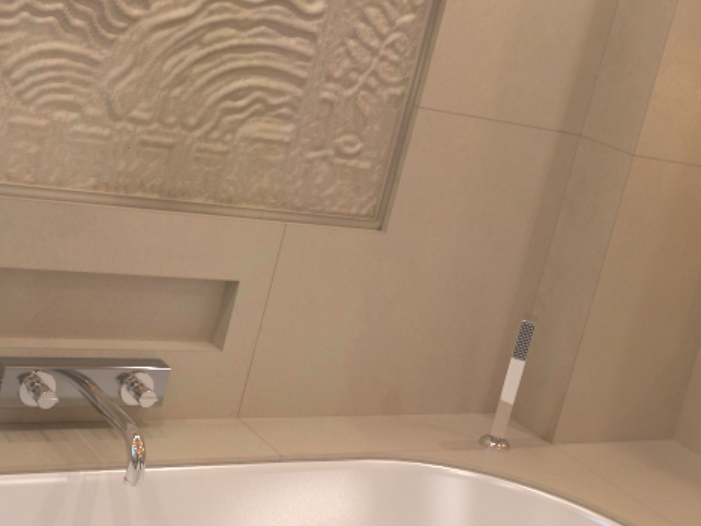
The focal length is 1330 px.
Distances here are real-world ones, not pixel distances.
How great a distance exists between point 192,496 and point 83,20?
77 cm

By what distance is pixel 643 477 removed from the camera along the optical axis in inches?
103

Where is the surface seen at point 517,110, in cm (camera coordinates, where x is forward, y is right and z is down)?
(253, 32, -29)

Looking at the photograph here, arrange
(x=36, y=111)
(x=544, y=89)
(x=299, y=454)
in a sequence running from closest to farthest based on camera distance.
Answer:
(x=36, y=111) < (x=299, y=454) < (x=544, y=89)

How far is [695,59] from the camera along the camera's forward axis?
254 cm

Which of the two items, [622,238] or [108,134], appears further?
[622,238]

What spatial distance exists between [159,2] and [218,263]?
45 centimetres

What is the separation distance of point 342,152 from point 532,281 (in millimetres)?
562

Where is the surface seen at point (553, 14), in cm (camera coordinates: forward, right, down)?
(250, 39, -47)

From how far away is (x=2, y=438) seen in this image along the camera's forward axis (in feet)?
6.90

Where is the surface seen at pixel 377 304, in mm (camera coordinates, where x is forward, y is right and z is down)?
(2496, 51, 76)

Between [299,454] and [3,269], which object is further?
[299,454]

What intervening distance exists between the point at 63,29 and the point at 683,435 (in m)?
1.60

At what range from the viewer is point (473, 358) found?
8.80 feet

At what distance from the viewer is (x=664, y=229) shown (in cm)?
265

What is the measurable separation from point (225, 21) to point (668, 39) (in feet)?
2.86

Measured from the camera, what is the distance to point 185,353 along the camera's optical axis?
2.30m

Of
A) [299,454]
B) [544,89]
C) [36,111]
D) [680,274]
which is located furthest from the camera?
[680,274]

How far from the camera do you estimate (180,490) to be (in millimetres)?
2180

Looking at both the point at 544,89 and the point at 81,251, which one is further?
the point at 544,89

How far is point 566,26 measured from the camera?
8.29 feet

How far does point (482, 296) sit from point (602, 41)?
561 mm

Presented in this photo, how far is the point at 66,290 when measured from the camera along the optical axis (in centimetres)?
218
